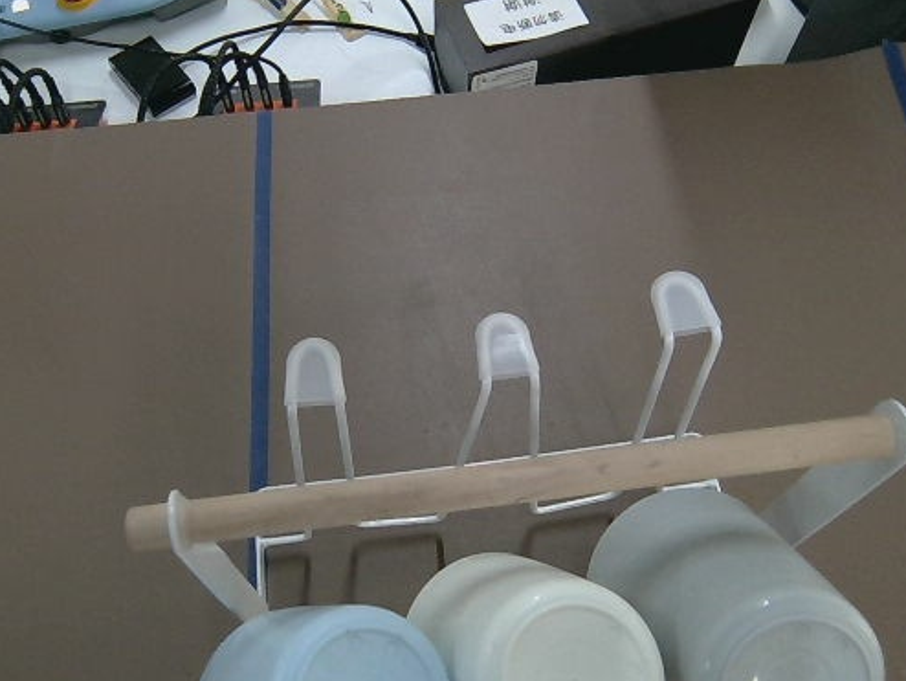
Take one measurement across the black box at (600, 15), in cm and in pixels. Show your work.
True span ≈ 23.5 cm
Opposite edges: (437, 31), (758, 0)
Apparent span = √((758 − 437)² + (31 − 0)²) = 322 px
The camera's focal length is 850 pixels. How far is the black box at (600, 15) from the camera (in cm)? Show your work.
Distance from the camera = focal length × true span ÷ apparent span = 850 × 23.5 ÷ 322 = 62.0 cm
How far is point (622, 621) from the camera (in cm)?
24.6
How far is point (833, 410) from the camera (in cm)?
44.2
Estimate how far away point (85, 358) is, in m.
0.483
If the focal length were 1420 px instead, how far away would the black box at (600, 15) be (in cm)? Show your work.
Distance from the camera = focal length × true span ÷ apparent span = 1420 × 23.5 ÷ 322 = 103.6 cm
